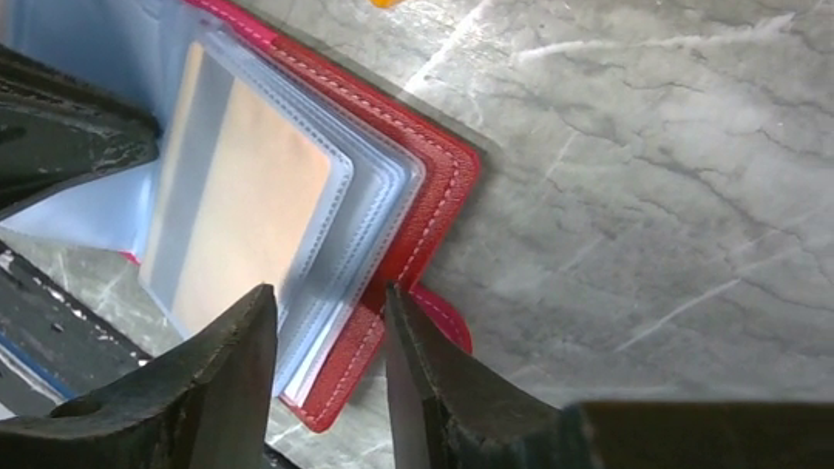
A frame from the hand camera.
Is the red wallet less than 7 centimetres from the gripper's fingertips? Yes
